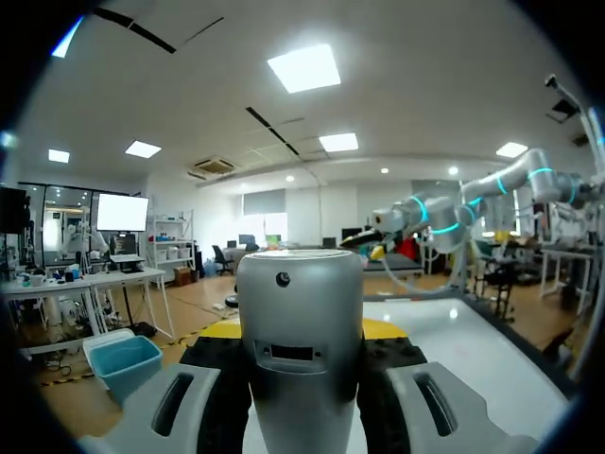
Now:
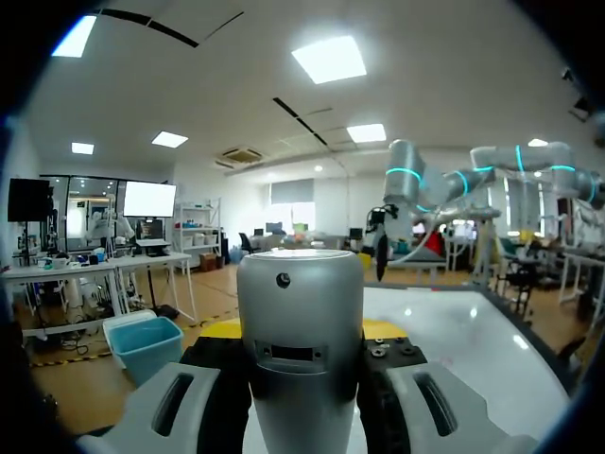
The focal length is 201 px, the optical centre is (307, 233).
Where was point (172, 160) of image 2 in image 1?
[145, 170]
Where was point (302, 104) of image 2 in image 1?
[274, 114]
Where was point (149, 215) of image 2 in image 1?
[122, 229]
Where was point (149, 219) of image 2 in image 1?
[123, 234]
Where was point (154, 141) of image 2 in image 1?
[127, 150]
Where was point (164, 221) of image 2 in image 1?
[138, 236]
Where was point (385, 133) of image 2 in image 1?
[357, 142]
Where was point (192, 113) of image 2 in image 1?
[165, 122]
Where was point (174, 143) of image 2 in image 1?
[147, 153]
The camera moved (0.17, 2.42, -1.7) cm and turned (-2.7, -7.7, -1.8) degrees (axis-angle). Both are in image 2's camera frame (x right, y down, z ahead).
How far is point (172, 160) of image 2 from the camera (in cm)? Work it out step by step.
Same point in image 1: (145, 170)
Lens distortion: too large to triangulate
Depth ~ 369.4 cm
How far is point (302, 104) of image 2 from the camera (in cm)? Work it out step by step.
Same point in image 1: (274, 114)
Lens distortion: too large to triangulate
Depth ~ 227.8 cm
